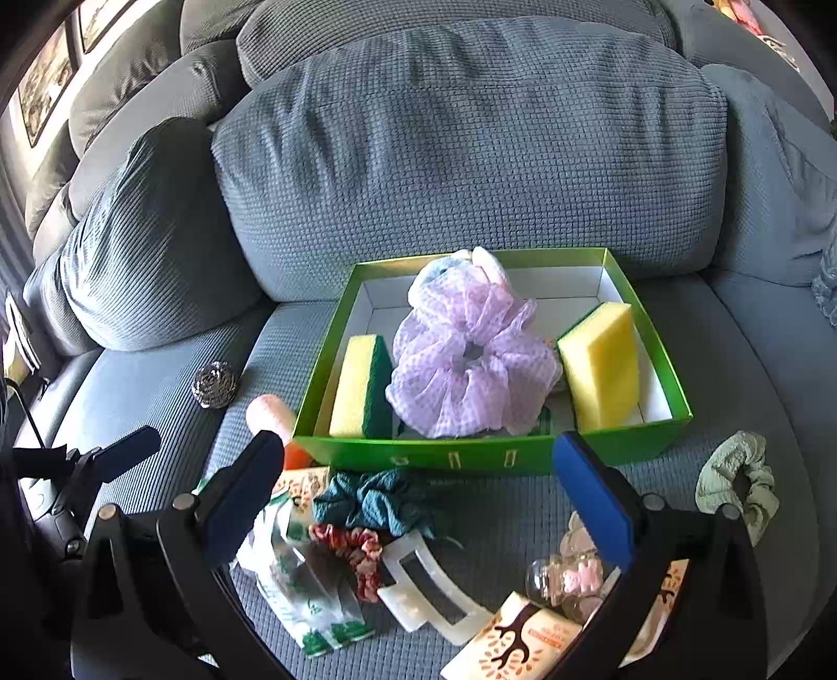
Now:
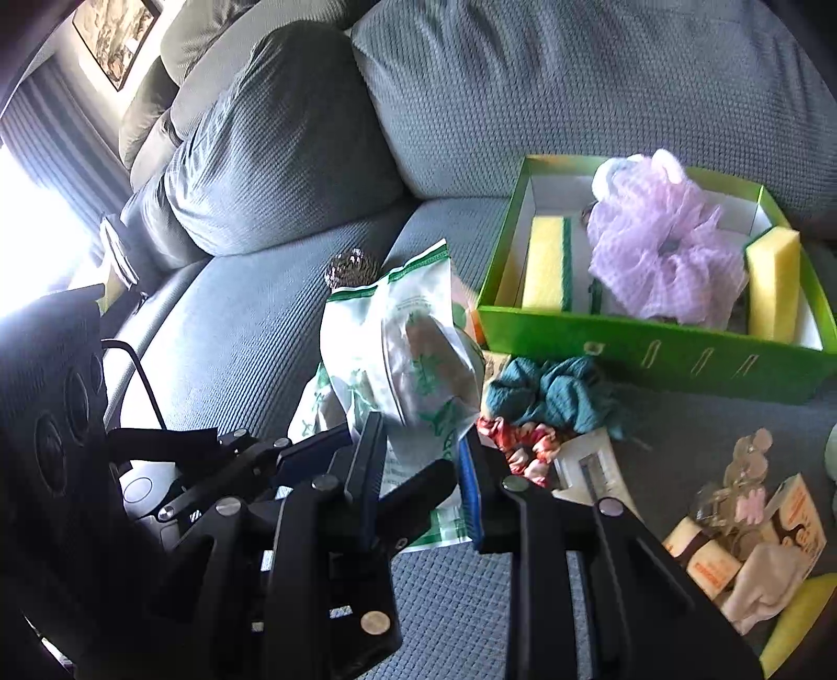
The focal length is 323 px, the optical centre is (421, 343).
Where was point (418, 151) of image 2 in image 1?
[265, 262]
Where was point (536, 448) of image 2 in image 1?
[363, 548]
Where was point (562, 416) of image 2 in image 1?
[377, 522]
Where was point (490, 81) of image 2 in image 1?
[320, 195]
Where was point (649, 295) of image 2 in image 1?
[439, 415]
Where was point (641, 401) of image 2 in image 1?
[463, 494]
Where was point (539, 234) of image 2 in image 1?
[351, 356]
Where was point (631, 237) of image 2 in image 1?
[422, 361]
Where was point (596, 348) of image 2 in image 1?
[402, 460]
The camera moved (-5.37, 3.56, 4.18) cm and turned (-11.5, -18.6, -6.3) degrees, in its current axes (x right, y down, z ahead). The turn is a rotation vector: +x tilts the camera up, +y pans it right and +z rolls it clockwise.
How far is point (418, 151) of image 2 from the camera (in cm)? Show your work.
Match in image 1: (265, 262)
Lens distortion: too large to triangulate
Estimated depth ≈ 32.8 cm
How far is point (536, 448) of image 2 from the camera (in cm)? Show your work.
Match in image 1: (363, 548)
Lens distortion: too large to triangulate
Estimated depth ≈ 16.5 cm
